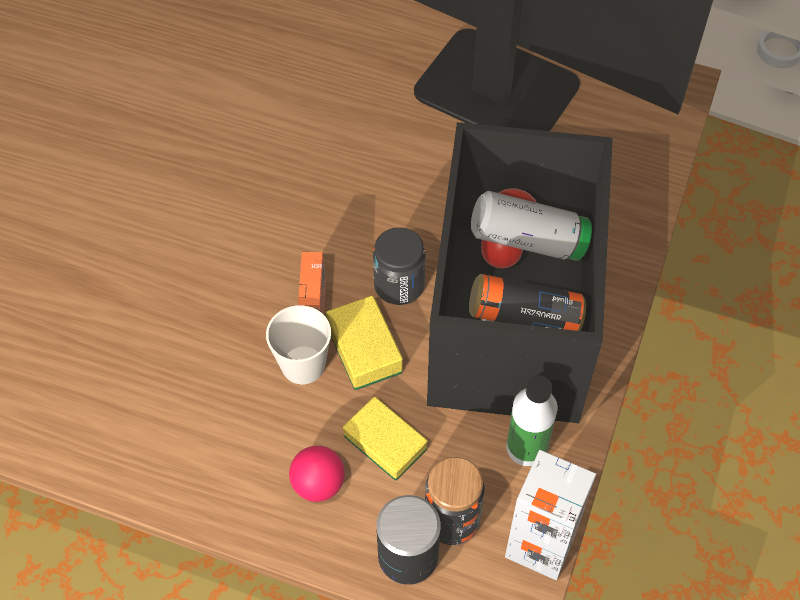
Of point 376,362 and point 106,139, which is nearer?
point 376,362

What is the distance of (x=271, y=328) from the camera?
1.562m

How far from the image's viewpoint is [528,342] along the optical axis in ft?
4.644

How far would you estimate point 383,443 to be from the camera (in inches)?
60.32

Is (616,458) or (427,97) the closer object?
(427,97)

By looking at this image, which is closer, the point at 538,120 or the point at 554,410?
the point at 554,410

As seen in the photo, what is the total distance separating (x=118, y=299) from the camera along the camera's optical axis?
167.9 cm

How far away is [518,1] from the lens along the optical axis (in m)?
1.679

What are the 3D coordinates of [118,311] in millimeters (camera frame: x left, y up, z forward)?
(388, -16, 1668)

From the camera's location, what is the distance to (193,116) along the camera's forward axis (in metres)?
1.849

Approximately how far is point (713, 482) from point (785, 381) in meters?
0.267

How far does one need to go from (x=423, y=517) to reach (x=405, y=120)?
0.691m

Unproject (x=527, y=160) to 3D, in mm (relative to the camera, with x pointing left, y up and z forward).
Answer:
(-168, 184, 1592)

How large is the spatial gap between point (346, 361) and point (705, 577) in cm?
91.3

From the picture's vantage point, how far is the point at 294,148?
1.816 m

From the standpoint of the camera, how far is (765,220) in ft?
8.289

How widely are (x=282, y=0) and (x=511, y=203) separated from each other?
2.205 feet
